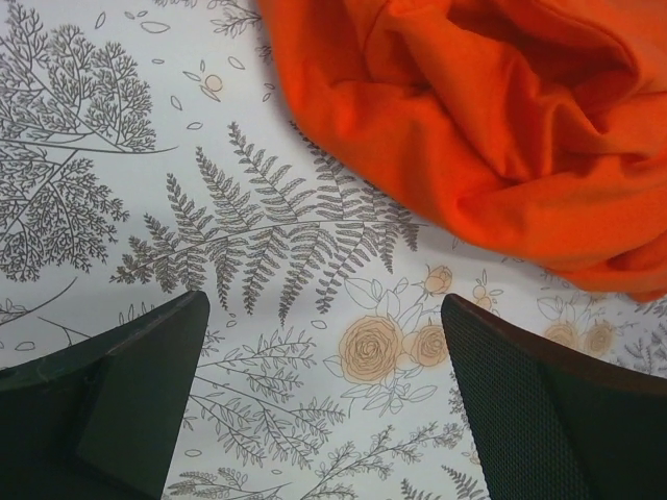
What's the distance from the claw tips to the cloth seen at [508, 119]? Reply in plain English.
It measures 133 mm.
